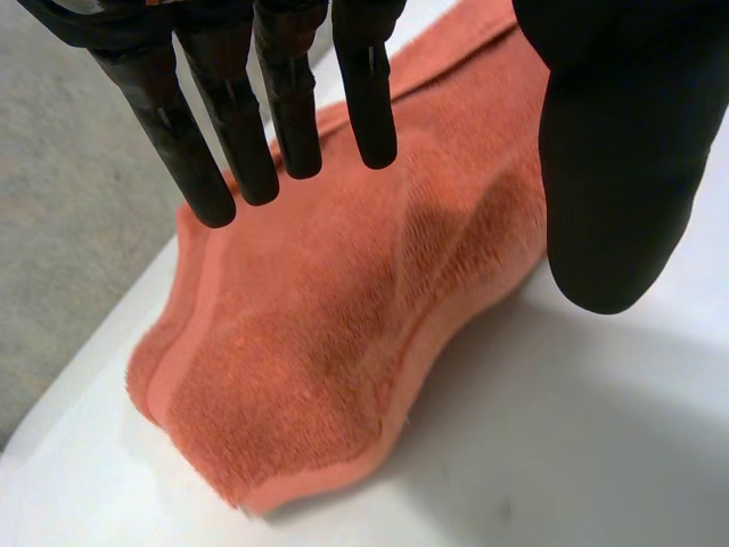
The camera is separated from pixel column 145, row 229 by 601 mm.
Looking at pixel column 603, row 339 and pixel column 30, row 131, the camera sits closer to pixel column 603, row 339.
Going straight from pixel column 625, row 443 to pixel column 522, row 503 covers 33 mm.
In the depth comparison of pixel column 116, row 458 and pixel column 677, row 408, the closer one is pixel column 677, row 408.
